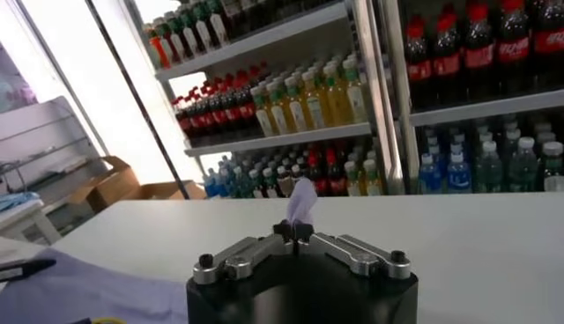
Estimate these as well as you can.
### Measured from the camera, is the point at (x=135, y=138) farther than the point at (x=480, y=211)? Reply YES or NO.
YES

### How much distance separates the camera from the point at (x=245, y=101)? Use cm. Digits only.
113.3

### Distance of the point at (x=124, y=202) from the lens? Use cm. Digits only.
79.9

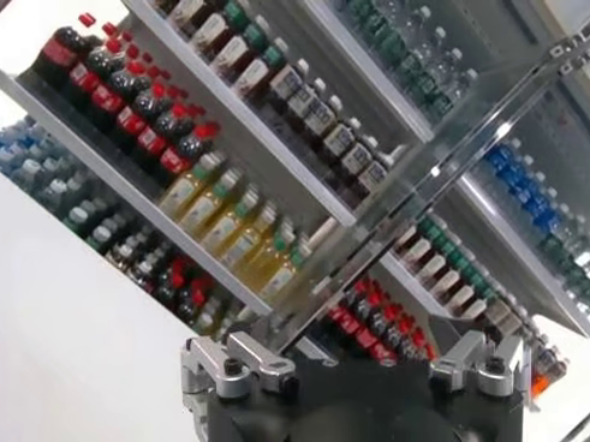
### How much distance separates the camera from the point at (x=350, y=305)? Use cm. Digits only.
120.1

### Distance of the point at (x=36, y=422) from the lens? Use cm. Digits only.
31.0

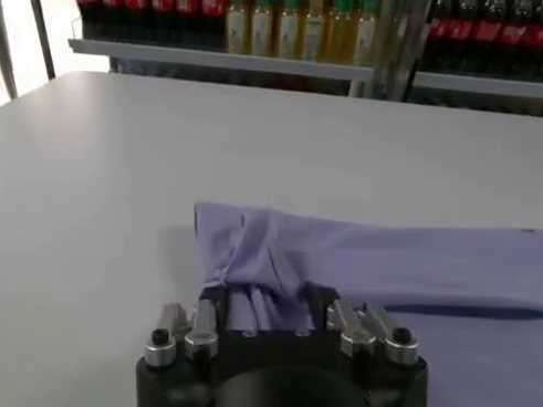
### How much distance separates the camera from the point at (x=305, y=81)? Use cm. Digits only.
124.9

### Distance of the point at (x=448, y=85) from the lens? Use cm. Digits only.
110.9

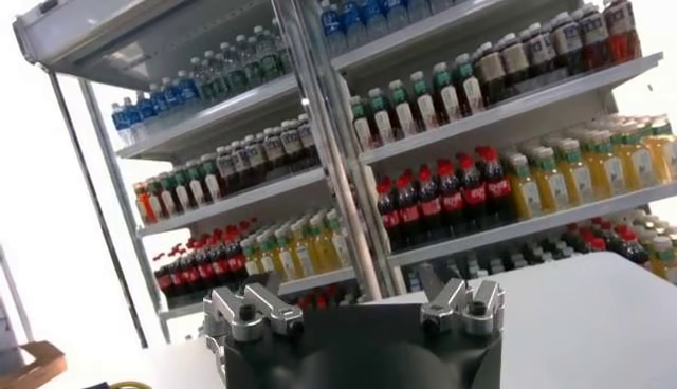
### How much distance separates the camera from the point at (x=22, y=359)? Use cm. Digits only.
266.5

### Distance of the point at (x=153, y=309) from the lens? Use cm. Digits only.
226.6

